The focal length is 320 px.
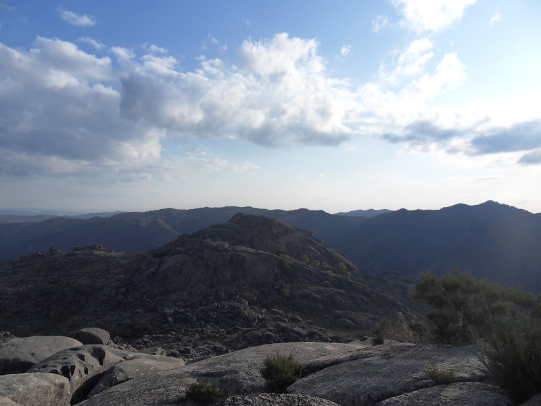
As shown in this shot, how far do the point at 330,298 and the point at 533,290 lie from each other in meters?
45.2

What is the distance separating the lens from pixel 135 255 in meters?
37.0

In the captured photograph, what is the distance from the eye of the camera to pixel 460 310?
10.1 m

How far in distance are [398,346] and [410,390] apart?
14.0ft

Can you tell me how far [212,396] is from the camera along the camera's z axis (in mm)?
6266

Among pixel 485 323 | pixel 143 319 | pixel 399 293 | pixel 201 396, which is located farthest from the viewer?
pixel 399 293

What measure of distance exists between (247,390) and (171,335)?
14575mm

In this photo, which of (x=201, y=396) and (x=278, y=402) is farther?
(x=201, y=396)

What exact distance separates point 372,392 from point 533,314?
10159mm

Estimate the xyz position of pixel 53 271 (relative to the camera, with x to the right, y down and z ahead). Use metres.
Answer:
(-21.40, 6.76, 31.42)

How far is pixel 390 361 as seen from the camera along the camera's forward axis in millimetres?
7246

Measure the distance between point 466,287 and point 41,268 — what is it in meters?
36.8

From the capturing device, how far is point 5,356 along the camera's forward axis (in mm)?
10016

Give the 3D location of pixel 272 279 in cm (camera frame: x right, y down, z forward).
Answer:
(16, 730, 3062)

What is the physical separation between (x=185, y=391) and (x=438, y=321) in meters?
7.75

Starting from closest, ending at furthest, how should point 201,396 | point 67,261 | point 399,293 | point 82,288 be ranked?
1. point 201,396
2. point 82,288
3. point 67,261
4. point 399,293

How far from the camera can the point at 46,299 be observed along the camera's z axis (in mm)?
25547

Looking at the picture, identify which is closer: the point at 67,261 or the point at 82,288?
the point at 82,288

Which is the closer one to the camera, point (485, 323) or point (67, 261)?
point (485, 323)

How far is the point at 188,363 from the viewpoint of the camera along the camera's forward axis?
13.4 metres

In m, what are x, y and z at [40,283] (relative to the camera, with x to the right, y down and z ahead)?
(-20.17, 7.04, 28.05)

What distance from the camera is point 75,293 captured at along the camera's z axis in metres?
26.0

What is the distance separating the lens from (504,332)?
207 inches
